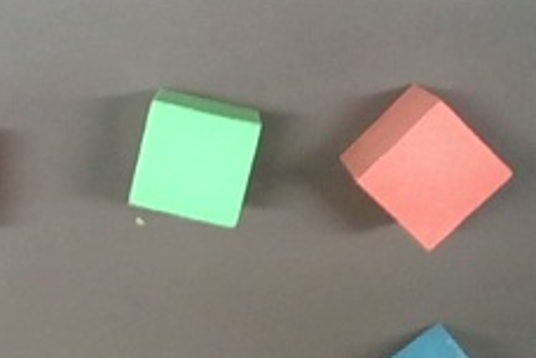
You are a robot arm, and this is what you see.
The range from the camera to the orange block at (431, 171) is 48.8 centimetres.
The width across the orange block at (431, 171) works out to 7.2 centimetres.
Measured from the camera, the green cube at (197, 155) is 48.9 centimetres away.
